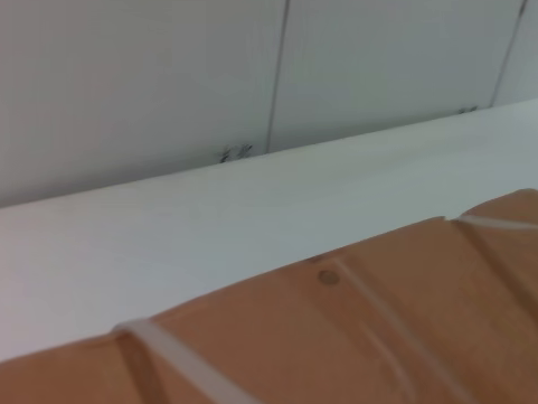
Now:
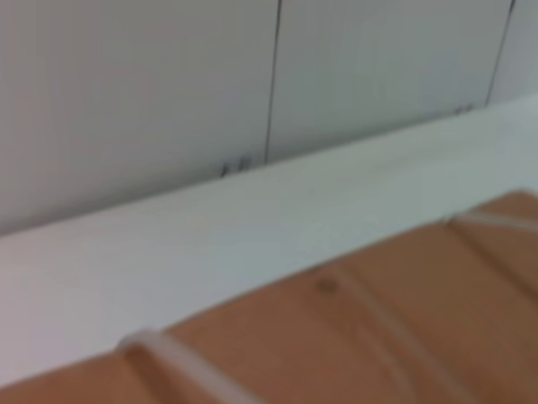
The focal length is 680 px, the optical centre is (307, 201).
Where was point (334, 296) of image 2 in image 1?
[334, 289]
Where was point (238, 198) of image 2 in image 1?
[238, 186]
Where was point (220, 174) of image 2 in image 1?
[221, 159]
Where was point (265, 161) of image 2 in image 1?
[267, 150]
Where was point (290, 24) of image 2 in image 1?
[300, 10]
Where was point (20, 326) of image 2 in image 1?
[10, 303]
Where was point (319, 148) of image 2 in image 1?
[321, 140]
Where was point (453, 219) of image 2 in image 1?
[459, 216]
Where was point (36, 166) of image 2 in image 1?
[33, 140]
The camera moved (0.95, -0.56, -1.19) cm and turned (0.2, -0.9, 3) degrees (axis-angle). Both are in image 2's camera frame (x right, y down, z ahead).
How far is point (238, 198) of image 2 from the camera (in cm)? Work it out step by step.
Same point in image 1: (238, 186)
Lens distortion: small
Corrected for the turn = (238, 186) rotated by (-0.2, 0.9, -3) degrees = (248, 192)
Parallax in x = 248 - 238 = 10 px
Pixels from centre = 248 - 307 = -59 px
Depth = (focal length · move right - pixels from centre · move ahead) / parallax = (680 · 0.95 - (-59) · (-1.19)) / 10 = (646 - 70.21) / 10 = 575.79 / 10 = 57.6 cm
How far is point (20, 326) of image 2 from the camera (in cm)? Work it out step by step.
Same point in image 1: (10, 303)
Lens distortion: small
Corrected for the turn = (10, 303) rotated by (-0.2, 0.9, -3) degrees = (28, 320)
Parallax in x = 28 - 20 = 8 px, too small to triangulate
Estimated depth ≈ 42.5 cm
